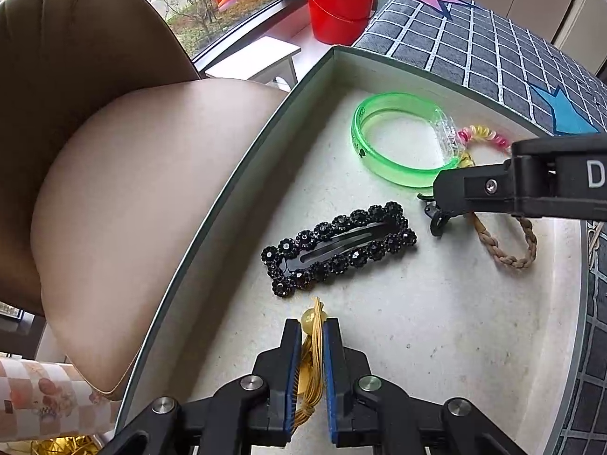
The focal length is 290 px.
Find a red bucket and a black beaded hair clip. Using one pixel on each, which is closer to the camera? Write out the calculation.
Red bucket: pixel (339, 10), depth ≈ 87.3 cm
Black beaded hair clip: pixel (322, 253), depth ≈ 14.7 cm
Depths: 14.7 < 87.3
Closer: black beaded hair clip
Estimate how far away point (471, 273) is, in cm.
14.8
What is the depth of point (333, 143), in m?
0.178
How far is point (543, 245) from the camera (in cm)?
15.4
